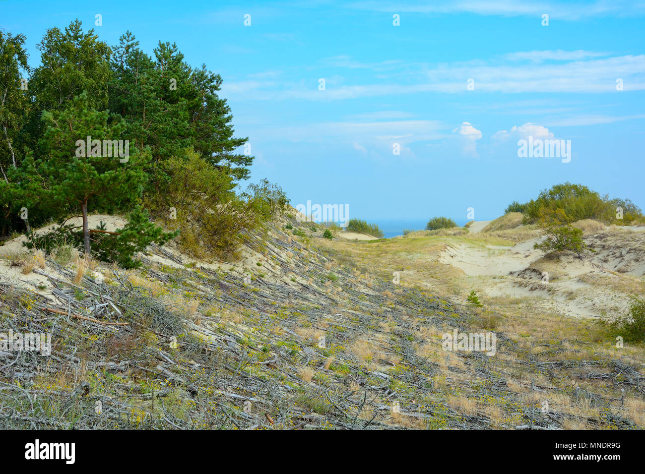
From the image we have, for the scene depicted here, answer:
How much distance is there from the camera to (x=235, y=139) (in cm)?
3162

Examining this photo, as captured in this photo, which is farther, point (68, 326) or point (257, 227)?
point (257, 227)

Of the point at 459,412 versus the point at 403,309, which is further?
the point at 403,309

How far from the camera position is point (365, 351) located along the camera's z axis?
12.1 m

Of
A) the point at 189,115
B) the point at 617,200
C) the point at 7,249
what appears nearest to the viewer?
the point at 7,249

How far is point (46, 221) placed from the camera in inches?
669

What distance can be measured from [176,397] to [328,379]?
140 inches

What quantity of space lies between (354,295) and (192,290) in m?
9.09

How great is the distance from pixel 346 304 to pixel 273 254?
4.99 meters

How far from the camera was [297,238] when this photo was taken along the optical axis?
29359 millimetres

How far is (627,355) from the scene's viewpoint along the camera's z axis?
553 inches

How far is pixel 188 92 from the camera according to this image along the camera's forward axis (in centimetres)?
2522

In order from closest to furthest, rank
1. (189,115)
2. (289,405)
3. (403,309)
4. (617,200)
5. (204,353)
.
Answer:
(289,405) < (204,353) < (403,309) < (189,115) < (617,200)

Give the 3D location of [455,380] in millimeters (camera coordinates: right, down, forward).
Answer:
(3229, 3495, 11070)

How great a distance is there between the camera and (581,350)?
48.0ft

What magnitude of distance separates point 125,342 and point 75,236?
23.9 ft

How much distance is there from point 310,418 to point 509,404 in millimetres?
4577

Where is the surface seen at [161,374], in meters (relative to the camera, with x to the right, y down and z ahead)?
(-2.65, 2.26, 7.47)

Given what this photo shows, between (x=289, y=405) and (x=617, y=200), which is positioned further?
(x=617, y=200)

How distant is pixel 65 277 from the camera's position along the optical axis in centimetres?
934

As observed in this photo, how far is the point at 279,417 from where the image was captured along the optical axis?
6.93 meters

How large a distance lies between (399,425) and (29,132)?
21.5 meters

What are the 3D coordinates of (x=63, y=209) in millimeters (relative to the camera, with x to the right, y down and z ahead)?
(-7638, -811, 13406)
